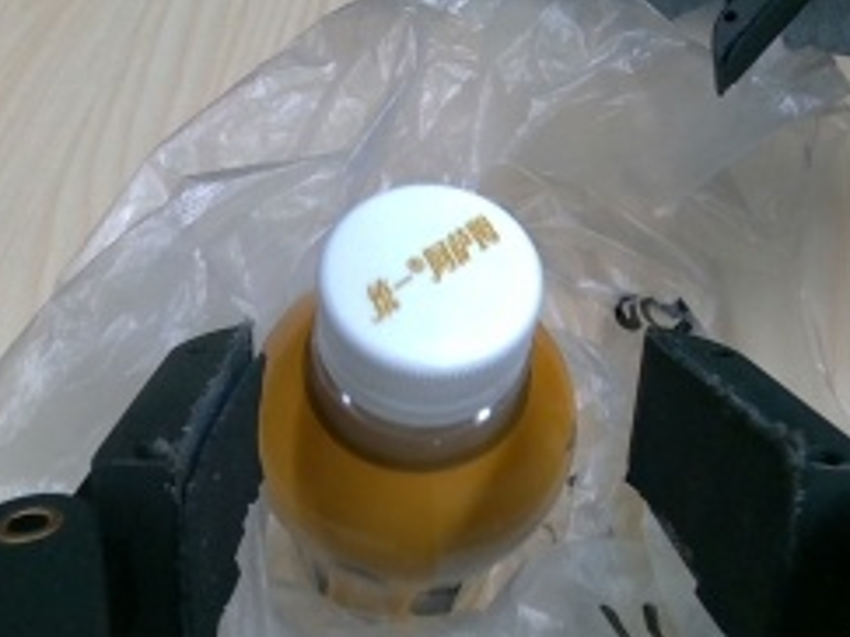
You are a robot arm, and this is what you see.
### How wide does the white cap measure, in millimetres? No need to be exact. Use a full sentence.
The real width of the white cap is roughly 27 millimeters.

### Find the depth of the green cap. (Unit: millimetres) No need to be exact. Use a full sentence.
I'd need a view that shows the green cap, and this one doesn't.

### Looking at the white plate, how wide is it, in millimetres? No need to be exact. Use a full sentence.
No white plate in view, so I can't say.

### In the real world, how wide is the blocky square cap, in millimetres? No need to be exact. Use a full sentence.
I can't tell, because I don't see any blocky square cap.

